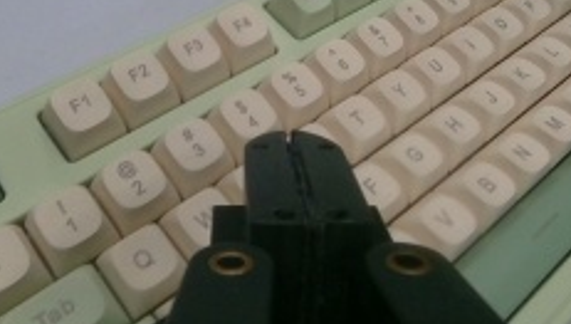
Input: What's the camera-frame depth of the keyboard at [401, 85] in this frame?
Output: 0.174m
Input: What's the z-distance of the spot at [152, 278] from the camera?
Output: 0.126m
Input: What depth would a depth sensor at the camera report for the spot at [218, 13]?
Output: 0.168m
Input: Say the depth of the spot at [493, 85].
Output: 0.183m
